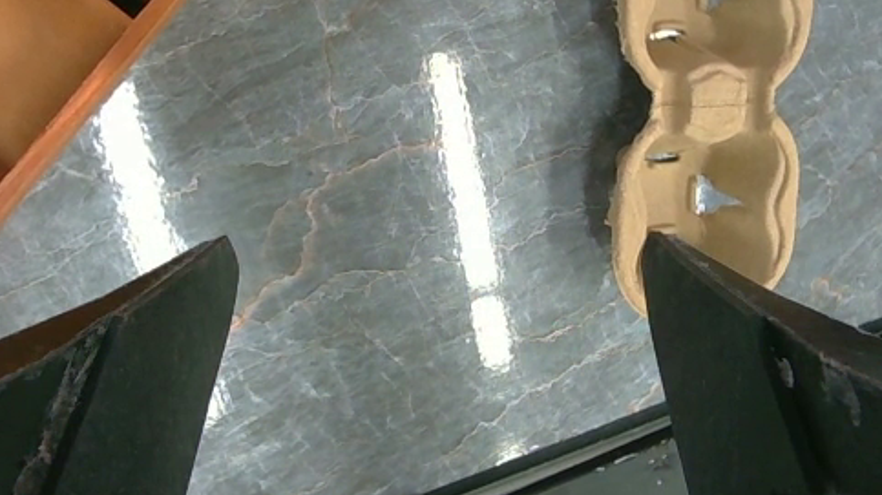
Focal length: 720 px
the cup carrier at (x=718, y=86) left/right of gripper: right
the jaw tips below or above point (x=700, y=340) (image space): above
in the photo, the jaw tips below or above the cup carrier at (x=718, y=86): below
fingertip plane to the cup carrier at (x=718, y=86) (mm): 161
